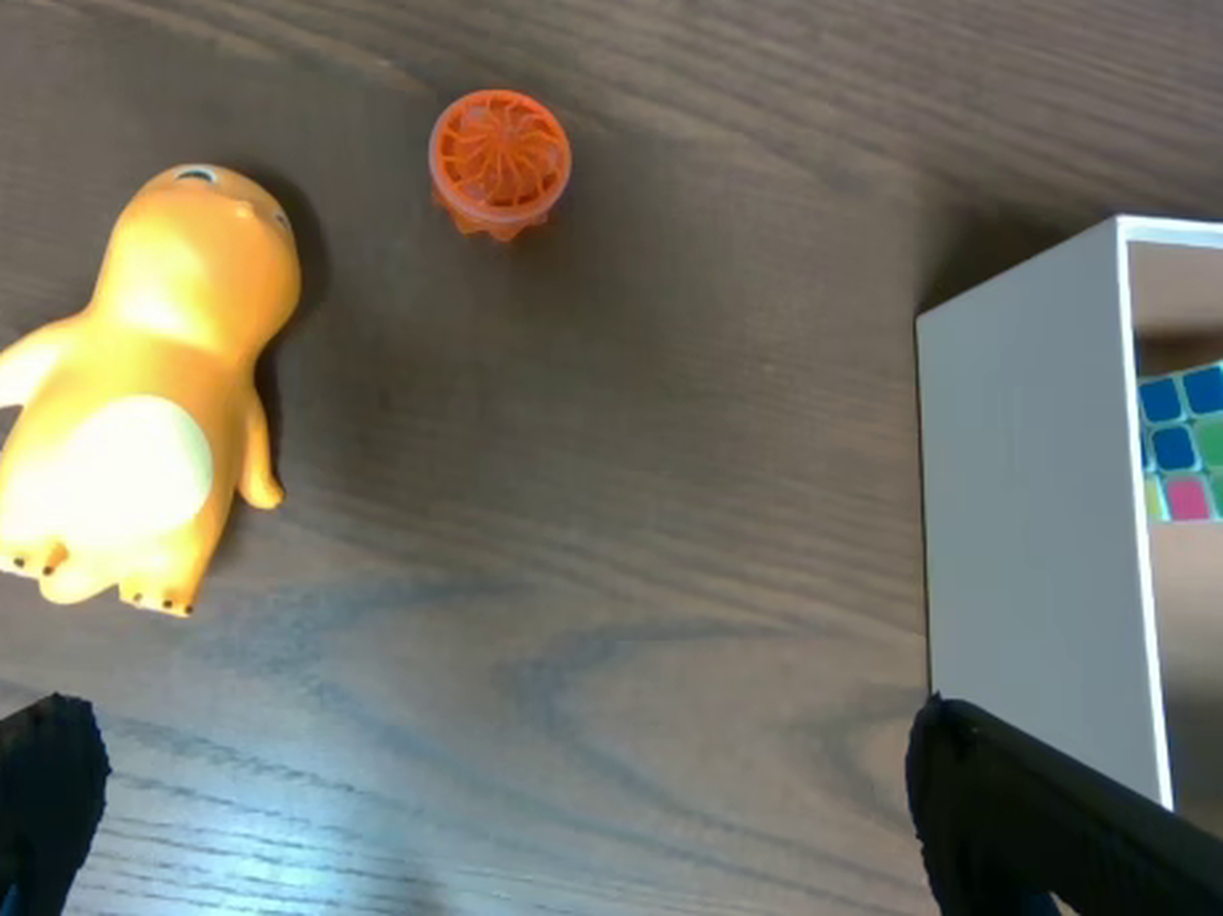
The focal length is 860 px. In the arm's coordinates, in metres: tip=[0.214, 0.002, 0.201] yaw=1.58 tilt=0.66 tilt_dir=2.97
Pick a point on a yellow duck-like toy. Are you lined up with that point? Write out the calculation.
Yellow duck-like toy: at (138, 440)
Where the gripper would land if it went straight down: (411, 651)
Offset right in the picture ≈ -0.079 m
Offset up in the picture ≈ 0.060 m
Picture right, in the arm's axes = (cos(yaw), sin(yaw)) = (cos(1.58), sin(1.58)) = (-0.009, 1.000)
Picture up, in the arm's axes = (-sin(yaw), cos(yaw)) = (-1.000, -0.009)
Move = offset right * picture right + offset up * picture up = -0.079 * (-0.009, 1.000) + 0.060 * (-1.000, -0.009) = (-0.059, -0.080) m
Goal = tip + move = (0.214, 0.002) + (-0.059, -0.080) = (0.155, -0.078) m
Length of the move = sqrt((-0.059)^2 + (-0.080)^2) = 0.099 m
Lined up (within 0.02 m)? 0.099 >= 0.02, so no
